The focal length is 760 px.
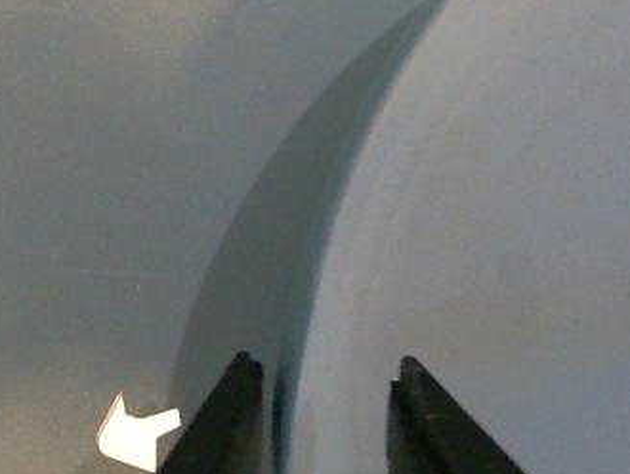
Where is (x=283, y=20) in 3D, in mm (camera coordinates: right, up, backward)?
(-5, 33, -115)

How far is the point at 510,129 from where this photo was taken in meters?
0.13

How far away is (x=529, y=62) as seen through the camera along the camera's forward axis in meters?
0.13

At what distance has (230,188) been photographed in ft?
0.38

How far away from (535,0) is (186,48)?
0.200ft

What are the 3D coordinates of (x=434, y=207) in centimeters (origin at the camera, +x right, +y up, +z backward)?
(2.0, 0.5, -12.8)

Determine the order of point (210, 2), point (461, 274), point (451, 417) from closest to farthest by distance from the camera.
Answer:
point (451, 417)
point (210, 2)
point (461, 274)

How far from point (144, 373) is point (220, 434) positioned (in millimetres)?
36

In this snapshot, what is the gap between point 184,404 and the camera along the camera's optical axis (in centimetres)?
11.7

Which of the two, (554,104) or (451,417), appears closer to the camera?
(451,417)

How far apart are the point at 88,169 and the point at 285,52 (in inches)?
1.35

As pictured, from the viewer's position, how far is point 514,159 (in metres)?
0.13

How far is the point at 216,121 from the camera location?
4.45 inches

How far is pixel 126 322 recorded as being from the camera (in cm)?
11.3

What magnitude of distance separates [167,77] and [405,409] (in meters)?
0.06

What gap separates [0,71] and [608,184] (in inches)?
4.15

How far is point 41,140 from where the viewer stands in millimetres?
105

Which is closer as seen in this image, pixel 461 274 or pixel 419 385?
pixel 419 385

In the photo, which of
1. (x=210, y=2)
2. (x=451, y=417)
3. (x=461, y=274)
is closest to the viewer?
(x=451, y=417)

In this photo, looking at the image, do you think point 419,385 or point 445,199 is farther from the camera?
point 445,199

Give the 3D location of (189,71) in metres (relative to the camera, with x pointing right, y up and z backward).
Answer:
(-0.018, 0.024, -0.111)

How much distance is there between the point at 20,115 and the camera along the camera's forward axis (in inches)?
4.07
